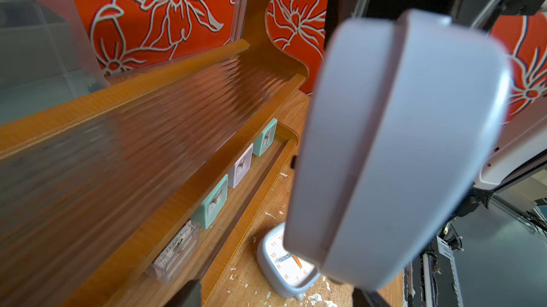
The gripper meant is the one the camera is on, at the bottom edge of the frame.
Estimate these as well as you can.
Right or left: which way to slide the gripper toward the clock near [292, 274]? Right
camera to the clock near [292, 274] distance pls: 11.4 inches
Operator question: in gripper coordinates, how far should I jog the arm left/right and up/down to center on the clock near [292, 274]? Right: 1.0 inches and down: 6.4 inches
